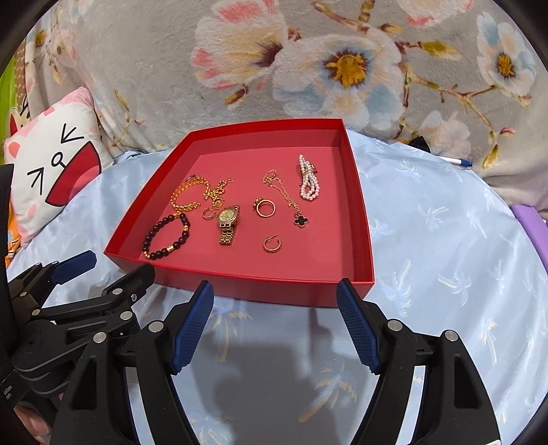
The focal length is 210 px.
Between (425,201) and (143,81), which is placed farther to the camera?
(143,81)

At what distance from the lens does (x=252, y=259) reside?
19.9cm

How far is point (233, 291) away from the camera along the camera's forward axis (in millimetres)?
159

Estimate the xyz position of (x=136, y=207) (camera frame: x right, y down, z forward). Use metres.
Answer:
(-0.163, -0.026, 0.209)

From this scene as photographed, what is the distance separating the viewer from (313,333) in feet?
0.493

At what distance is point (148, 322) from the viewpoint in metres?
0.160

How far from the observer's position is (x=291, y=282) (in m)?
0.128

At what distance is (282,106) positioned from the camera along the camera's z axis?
334 mm

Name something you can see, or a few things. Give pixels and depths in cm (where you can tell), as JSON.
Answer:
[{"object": "watch", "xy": [227, 221], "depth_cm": 21.5}, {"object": "blanket", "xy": [154, 69], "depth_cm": 27.4}, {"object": "pearl strand", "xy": [309, 181]}]

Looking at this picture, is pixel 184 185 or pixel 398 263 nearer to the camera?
pixel 398 263

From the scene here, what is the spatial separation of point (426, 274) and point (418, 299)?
31 millimetres

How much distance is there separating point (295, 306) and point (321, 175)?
6.61 inches

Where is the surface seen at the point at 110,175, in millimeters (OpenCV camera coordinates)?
(-372, -124, 359)

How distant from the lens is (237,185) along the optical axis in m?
0.271

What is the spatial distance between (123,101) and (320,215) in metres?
0.509

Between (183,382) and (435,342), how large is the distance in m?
0.169

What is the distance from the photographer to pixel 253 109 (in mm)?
347

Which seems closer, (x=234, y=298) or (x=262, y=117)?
(x=234, y=298)
